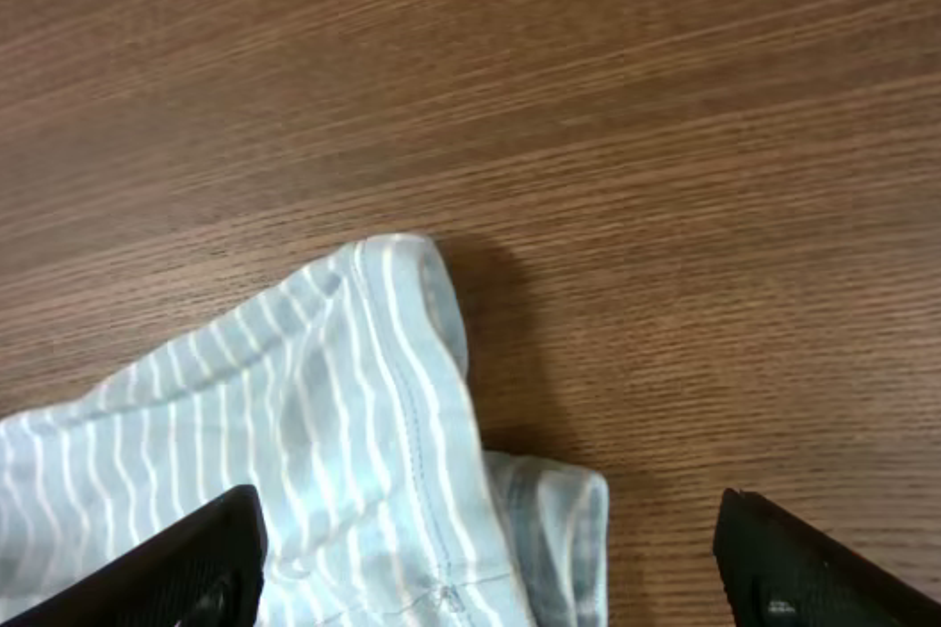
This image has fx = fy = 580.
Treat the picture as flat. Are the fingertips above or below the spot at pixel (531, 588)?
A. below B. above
B. above
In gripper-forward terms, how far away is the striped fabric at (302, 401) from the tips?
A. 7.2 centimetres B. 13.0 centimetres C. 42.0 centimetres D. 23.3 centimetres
A. 7.2 centimetres
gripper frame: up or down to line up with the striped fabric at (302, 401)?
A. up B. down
B. down
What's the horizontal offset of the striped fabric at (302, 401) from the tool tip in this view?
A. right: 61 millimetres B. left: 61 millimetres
B. left: 61 millimetres
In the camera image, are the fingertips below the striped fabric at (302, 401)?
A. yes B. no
A. yes
